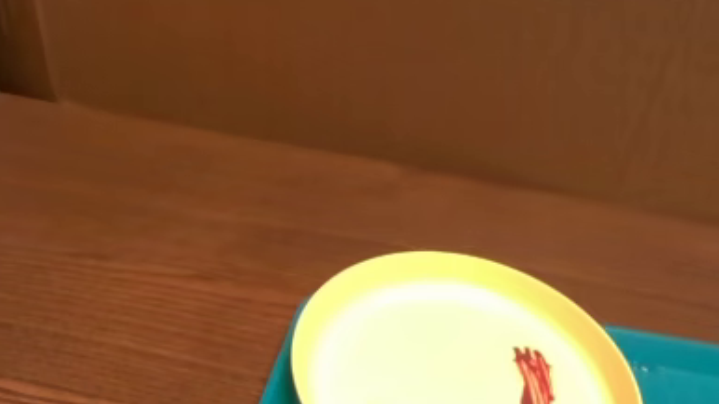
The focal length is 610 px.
Input: Estimate the distance between the camera and point x=656, y=276.
Output: 47.5 cm.
Input: What depth does the camera see point x=198, y=309 at?
Output: 37.2 cm.
Input: Work out how much farther point x=710, y=283 lies from the camera than point x=358, y=367 does.
Output: 15.1 cm.
Input: camera to point x=343, y=73 longer than camera to point x=436, y=274?
Output: Yes.
Input: In this picture, how far from the camera is point x=261, y=263?
Output: 42.7 cm.
Input: Using depth, how far is point x=198, y=309 from point x=358, y=367?
Output: 11.3 cm.
